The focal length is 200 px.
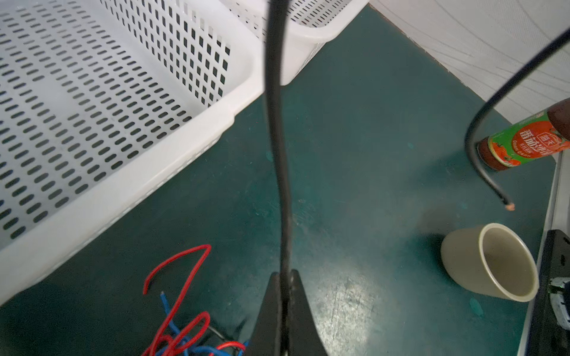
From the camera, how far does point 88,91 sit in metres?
0.210

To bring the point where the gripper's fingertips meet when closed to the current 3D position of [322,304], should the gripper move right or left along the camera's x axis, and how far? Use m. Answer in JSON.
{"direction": "right", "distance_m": 0.040}

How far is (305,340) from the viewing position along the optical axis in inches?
2.29

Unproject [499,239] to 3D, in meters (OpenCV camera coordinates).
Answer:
(0.235, 0.070, 0.215)

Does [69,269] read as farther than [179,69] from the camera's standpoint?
No

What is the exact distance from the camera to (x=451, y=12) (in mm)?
378

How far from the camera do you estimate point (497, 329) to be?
0.222 meters

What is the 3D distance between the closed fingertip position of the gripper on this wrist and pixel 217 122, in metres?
0.093

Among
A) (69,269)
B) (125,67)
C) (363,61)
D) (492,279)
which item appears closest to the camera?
(69,269)

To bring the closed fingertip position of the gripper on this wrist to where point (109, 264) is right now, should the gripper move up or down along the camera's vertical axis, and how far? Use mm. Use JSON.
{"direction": "down", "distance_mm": 24}

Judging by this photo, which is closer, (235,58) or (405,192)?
(235,58)

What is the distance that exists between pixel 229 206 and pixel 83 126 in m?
0.159

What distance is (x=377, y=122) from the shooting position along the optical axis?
0.293m

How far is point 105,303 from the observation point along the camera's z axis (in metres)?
0.160

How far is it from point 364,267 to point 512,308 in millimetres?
192

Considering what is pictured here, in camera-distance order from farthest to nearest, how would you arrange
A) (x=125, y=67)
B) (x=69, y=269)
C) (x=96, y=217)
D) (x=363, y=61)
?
(x=363, y=61)
(x=125, y=67)
(x=69, y=269)
(x=96, y=217)

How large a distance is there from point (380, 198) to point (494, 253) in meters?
0.131

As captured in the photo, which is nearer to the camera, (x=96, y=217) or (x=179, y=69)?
(x=96, y=217)

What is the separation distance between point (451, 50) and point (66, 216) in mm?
602

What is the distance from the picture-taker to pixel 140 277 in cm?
17.1

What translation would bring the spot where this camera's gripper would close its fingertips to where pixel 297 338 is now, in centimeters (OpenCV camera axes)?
(0.6, -0.5, -3.6)

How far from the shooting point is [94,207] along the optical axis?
0.301 feet

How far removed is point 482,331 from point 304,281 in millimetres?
207

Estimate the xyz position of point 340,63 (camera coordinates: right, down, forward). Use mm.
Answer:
(94, -162, 322)

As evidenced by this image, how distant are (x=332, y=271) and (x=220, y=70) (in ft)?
0.711

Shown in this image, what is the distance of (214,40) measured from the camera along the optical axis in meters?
0.174

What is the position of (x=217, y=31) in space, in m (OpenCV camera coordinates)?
(-0.054, -0.109, 0.168)
